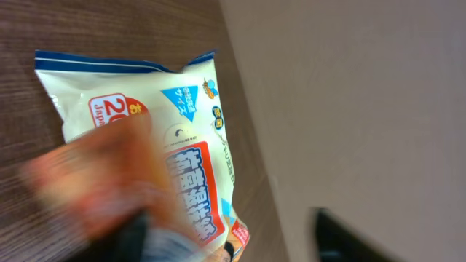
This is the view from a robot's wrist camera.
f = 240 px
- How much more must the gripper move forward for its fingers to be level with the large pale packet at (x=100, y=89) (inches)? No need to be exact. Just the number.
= 3
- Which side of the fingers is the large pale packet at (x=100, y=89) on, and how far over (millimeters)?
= left 79
